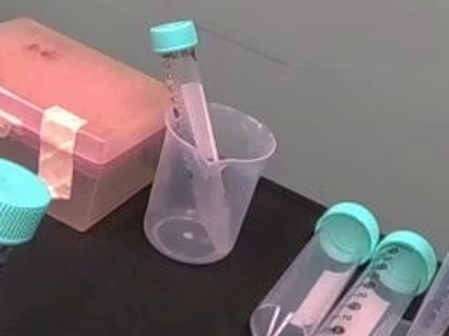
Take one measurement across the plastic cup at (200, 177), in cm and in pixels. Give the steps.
Actual size ≈ 8.3 cm
Opposite edges: (168, 254), (230, 107)
Size in pixels = sqrt((230 - 168)^2 + (254 - 107)^2) = 160 px
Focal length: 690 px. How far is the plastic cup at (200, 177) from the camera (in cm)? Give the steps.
Distance from the camera = focal length * actual size / size in pixels = 690 * 8.3 / 160 = 35.8 cm
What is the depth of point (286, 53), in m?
0.70
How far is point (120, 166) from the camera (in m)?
0.34
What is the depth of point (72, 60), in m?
0.38
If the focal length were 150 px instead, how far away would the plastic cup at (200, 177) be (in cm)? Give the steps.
Distance from the camera = focal length * actual size / size in pixels = 150 * 8.3 / 160 = 7.8 cm
